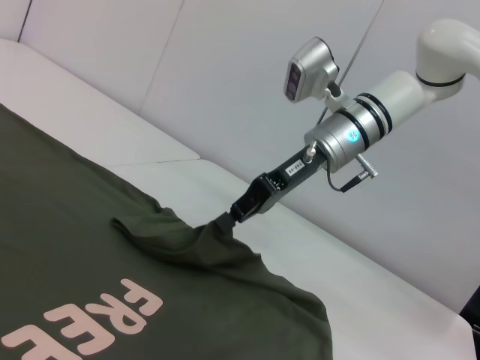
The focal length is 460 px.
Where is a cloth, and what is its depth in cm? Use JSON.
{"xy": [107, 277], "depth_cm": 43.6}
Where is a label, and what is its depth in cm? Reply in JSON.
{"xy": [297, 165], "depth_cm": 50.6}
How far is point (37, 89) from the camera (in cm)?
87.7
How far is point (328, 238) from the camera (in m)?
0.857
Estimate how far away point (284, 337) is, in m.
0.475
